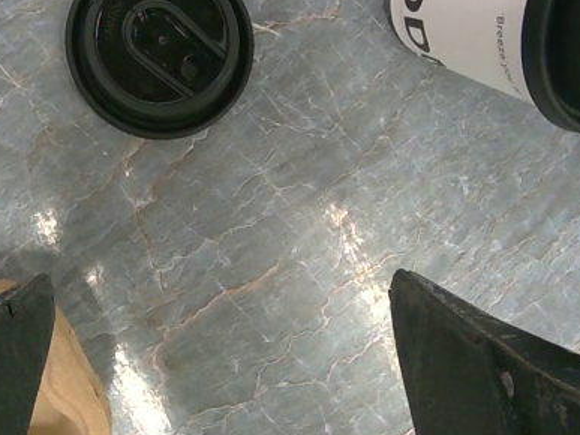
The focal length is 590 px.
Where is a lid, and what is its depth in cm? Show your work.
Location: (161, 44)
Edge pixels: (66, 44), (252, 44)
Size in pixels = 252 − 66 = 186 px
Physical size ≈ 8.8 cm
Depth = focal length × physical size / size in pixels = 590 × 8.8 / 186 = 27.9 cm
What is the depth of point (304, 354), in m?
0.312
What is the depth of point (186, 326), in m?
0.300
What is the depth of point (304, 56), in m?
0.298
